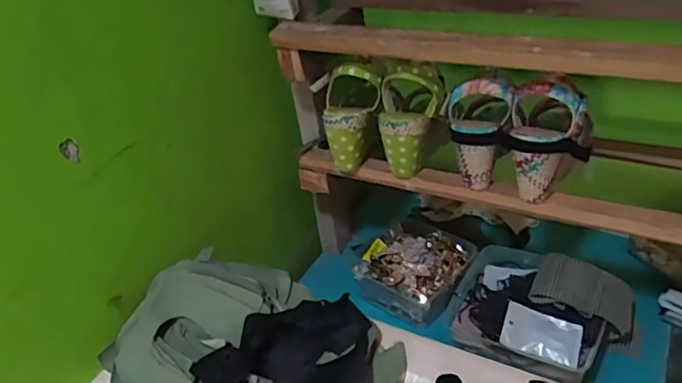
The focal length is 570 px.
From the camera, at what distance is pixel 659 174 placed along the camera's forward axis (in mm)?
801

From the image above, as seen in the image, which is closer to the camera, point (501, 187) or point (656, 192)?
point (501, 187)

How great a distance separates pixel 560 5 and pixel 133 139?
1.824 feet

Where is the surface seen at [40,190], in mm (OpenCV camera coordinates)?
(-325, -1, 613)

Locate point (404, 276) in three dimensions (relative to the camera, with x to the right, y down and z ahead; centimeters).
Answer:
(9.8, 12.9, 86.4)

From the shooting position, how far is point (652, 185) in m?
0.850

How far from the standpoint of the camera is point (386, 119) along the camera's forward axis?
28.36 inches

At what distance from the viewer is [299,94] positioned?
0.855 metres

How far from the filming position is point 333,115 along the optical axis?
2.464ft

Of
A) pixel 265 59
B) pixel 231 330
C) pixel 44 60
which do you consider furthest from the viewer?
pixel 265 59

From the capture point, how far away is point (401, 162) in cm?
75.1

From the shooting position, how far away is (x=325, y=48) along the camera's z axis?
0.731 m

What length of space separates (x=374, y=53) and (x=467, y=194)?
0.703 feet

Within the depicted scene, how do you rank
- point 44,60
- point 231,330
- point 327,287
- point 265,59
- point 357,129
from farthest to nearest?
point 327,287
point 265,59
point 357,129
point 231,330
point 44,60

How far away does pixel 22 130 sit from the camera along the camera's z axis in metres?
0.585

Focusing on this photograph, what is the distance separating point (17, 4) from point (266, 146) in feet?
1.432

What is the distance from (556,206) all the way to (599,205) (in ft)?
0.158

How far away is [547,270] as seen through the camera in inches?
33.83

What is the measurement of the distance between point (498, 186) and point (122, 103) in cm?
47.5

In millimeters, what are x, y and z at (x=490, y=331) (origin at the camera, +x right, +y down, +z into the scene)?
(205, 192, 776)

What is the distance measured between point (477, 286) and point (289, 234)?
346 millimetres
